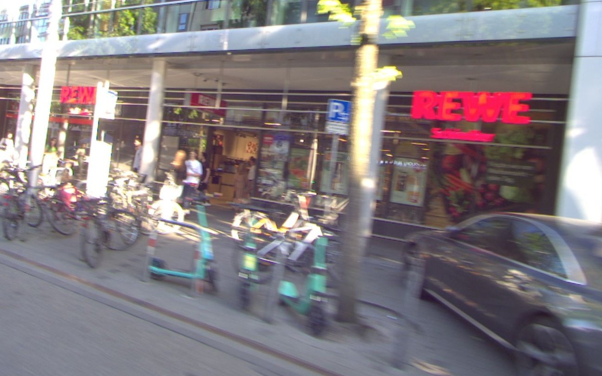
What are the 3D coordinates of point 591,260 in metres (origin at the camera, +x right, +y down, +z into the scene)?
(2.42, 0.58, 4.04)

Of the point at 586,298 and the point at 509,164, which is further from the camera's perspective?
the point at 509,164

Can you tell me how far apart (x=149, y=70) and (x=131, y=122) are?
4.40 metres

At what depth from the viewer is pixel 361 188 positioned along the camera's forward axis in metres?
5.42

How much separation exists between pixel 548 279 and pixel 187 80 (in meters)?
12.4

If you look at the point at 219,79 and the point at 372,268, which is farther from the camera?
the point at 219,79

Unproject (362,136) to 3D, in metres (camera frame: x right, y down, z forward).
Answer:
(0.70, -0.57, 5.33)

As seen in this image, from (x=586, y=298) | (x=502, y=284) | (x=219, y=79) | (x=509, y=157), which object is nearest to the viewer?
(x=586, y=298)

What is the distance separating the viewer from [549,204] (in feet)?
35.7

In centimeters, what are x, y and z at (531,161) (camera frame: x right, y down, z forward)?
(532, -61, 1104)

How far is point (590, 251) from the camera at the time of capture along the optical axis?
408cm

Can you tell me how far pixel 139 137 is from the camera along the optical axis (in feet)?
55.9

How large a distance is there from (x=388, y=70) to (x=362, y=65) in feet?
1.02

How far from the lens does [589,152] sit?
739cm

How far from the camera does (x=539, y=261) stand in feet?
14.9

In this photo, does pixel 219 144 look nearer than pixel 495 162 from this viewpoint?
No

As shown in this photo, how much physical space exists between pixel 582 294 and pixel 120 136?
1666 centimetres

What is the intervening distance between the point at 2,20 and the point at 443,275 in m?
17.6

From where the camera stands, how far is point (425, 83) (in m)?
11.1

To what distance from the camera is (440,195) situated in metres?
12.0

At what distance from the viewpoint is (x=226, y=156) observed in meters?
26.3

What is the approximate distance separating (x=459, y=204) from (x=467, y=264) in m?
6.80

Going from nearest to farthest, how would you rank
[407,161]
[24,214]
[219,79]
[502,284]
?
[502,284]
[24,214]
[407,161]
[219,79]
